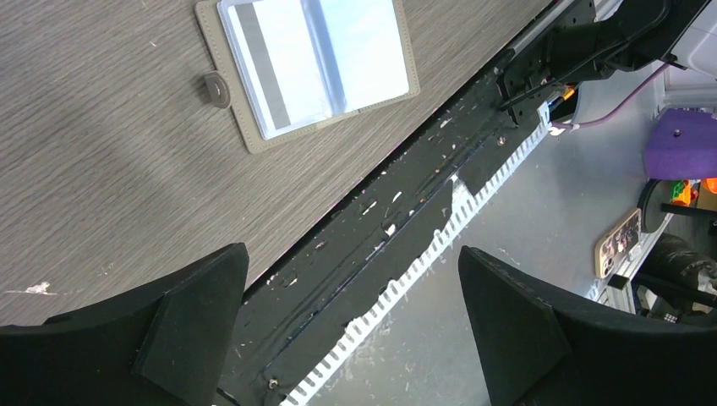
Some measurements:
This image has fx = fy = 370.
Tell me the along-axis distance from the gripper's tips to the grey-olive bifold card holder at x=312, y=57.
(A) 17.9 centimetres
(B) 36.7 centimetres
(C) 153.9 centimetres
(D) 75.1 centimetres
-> (A) 17.9 centimetres
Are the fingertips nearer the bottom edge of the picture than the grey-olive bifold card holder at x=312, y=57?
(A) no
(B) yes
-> (B) yes
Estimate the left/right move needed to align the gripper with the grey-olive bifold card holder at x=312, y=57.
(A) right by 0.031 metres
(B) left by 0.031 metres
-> (B) left by 0.031 metres
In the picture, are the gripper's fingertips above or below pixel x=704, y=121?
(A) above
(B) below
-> (B) below
